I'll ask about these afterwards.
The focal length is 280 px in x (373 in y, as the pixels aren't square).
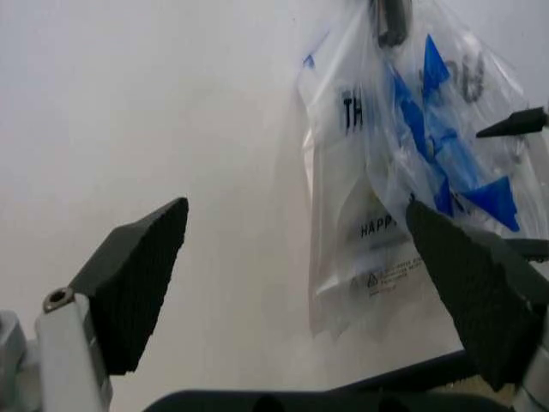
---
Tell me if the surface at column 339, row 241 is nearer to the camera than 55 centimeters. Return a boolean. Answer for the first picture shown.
True

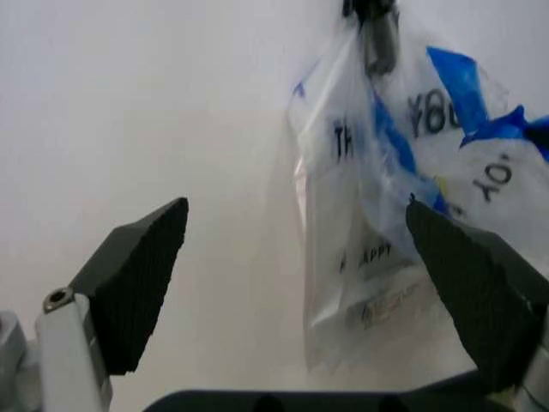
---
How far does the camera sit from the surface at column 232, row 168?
Around 42.6 centimeters.

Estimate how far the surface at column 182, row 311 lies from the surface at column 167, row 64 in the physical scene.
Around 28.1 centimeters.

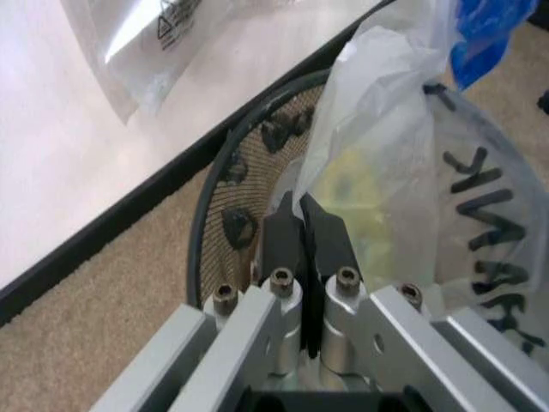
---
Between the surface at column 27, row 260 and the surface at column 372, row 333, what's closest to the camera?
The surface at column 372, row 333.

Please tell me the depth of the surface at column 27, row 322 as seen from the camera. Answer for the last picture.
Around 44.2 centimeters.

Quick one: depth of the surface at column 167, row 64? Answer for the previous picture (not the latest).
Around 39.0 centimeters.

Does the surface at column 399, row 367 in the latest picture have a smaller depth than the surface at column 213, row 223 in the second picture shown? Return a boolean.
True

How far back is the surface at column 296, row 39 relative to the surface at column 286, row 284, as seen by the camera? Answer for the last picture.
Around 40.9 centimeters.

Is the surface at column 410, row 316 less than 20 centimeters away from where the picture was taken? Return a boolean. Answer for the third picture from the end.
False

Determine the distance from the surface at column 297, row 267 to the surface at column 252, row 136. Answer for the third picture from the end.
Around 18.2 centimeters.

